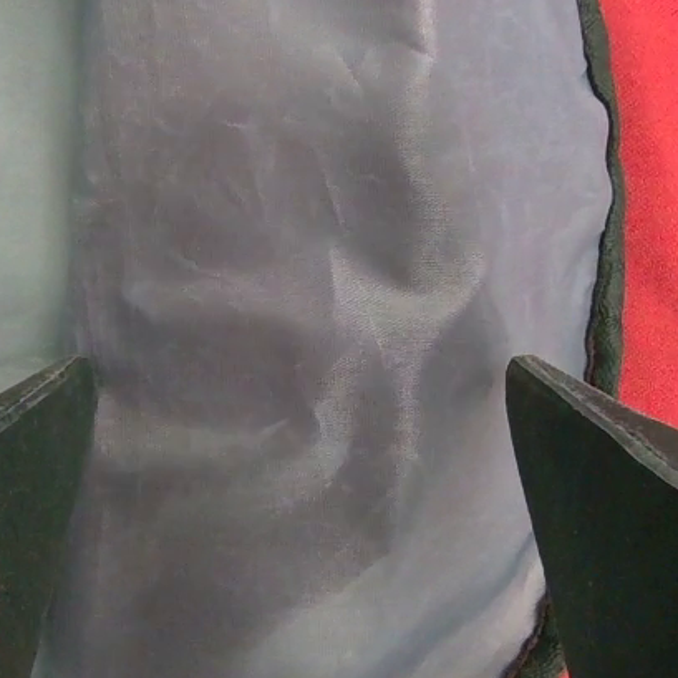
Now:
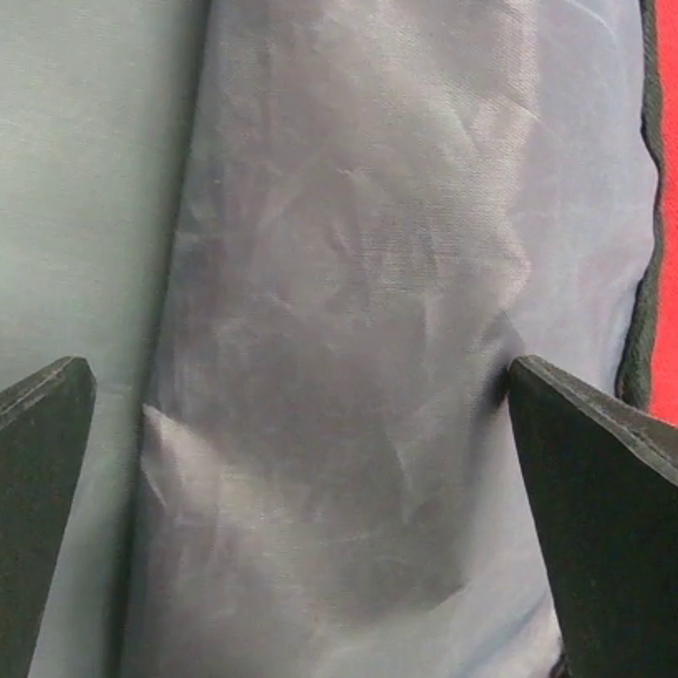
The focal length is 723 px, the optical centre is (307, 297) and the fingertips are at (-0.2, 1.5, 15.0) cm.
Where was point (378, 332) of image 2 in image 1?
[288, 290]
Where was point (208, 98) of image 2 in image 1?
[94, 62]
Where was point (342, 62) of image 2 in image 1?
[225, 15]
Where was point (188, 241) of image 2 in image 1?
[86, 206]
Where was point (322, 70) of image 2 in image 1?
[206, 24]
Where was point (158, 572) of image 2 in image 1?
[79, 538]
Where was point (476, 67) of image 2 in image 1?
[360, 9]
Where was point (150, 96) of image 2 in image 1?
[40, 65]
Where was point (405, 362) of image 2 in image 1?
[319, 321]
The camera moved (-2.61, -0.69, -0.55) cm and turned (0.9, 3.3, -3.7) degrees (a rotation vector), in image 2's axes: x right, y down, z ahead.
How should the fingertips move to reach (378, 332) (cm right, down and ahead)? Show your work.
Same point in image 1: (288, 290)
Lens distortion: small
Without the rotation = (288, 290) rotated by (-0.9, -3.3, 3.7) degrees = (246, 299)
Parallax in x = 246 − 378 = -132 px
Pixels from centre = 246 − 307 = -61 px
Depth = (focal length × move right − pixels from centre × move ahead) / parallax = (723 × (-2.61) − (-61) × (-0.55)) / (-132) = (-1887.03 − 33.55) / (-132) = -1920.58 / (-132) = 14.5 cm
Right of the camera = (x − centre x) × depth / focal length = (378 − 307) × 14.5 / 723 = 1.4 cm
Down from the camera = (y − centre y) × depth / focal length = (332 − 297) × 14.5 / 723 = 0.7 cm
Offset = (right, down, depth) − fingertips = (1.4, 0.7, 14.5) − (-0.2, 1.5, 15.0) = (1.6, -0.8, -0.5) cm
Would closing now pinch that exact spot? yes
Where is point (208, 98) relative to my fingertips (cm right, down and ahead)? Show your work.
Same point in image 1: (94, 62)
Lens distortion: small
Without the rotation = (94, 62) rotated by (-0.9, -3.3, 3.7) degrees = (65, 56)
Parallax in x = 65 − 208 = -143 px
Pixels from centre = 65 − 307 = -242 px
Depth = (focal length × move right − pixels from centre × move ahead) / parallax = (723 × (-2.61) − (-242) × (-0.55)) / (-143) = (-1887.03 − 133.1) / (-143) = -2020.13 / (-143) = 14.1 cm
Right of the camera = (x − centre x) × depth / focal length = (208 − 307) × 14.1 / 723 = -1.9 cm
Down from the camera = (y − centre y) × depth / focal length = (98 − 297) × 14.1 / 723 = -3.9 cm
Offset = (right, down, depth) − fingertips = (-1.9, -3.9, 14.1) − (-0.2, 1.5, 15.0) = (-1.7, -5.4, -0.9) cm
Would closing now pinch that exact spot? no
